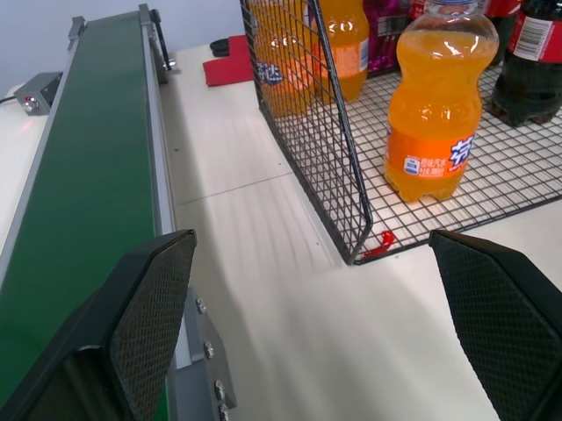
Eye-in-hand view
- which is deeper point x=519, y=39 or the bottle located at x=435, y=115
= point x=519, y=39
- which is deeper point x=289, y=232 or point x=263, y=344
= point x=289, y=232
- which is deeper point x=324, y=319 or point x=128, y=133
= point x=128, y=133
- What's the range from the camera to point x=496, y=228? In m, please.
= 0.256
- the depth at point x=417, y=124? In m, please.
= 0.236
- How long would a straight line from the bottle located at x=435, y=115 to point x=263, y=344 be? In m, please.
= 0.185
